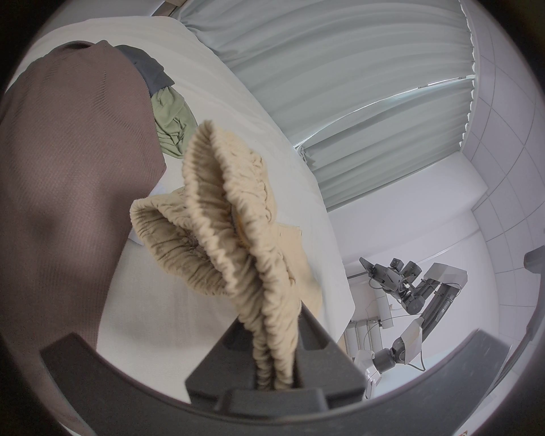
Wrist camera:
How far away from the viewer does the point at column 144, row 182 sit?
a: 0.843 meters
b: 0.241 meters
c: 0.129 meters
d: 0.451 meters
c
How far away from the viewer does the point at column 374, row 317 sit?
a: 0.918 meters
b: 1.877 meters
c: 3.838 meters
b
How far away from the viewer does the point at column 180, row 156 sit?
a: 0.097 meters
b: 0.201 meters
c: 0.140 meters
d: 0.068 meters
b
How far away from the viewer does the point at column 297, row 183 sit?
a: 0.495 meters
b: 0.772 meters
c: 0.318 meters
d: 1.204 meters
b
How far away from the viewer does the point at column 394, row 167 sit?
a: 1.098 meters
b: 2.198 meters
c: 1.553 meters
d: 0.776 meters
c
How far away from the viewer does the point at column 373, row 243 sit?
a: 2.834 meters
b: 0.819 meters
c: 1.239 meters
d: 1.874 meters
d
